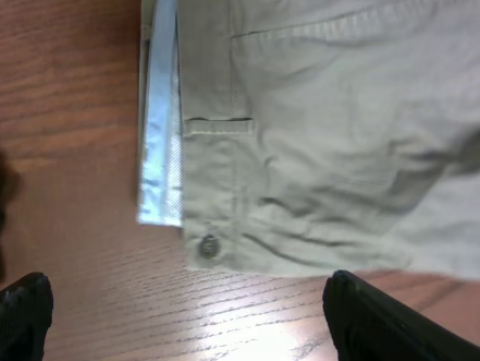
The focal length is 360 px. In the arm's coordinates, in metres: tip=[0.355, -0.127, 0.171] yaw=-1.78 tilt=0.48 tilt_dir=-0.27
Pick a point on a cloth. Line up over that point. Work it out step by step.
Cloth: pixel (357, 68)
Going straight down, the gripper lands at: (181, 215)
Error right in the picture ≈ 0.129 m
Error up in the picture ≈ 0.110 m
Picture right, in the arm's axes = (cos(yaw), sin(yaw)) = (cos(-1.78), sin(-1.78)) = (-0.208, -0.978)
Picture up, in the arm's axes = (-sin(yaw), cos(yaw)) = (0.978, -0.208)
Move = error right × picture right + error up × picture up = 0.129 × (-0.208, -0.978) + 0.110 × (0.978, -0.208) = (0.081, -0.149) m
Target = tip + move = (0.355, -0.127) + (0.081, -0.149) = (0.436, -0.276) m
Distance to move = √(0.081² + (-0.149)²) = 0.170 m
Already lined up (within 0.02 m)? 0.170 ≥ 0.02, so no
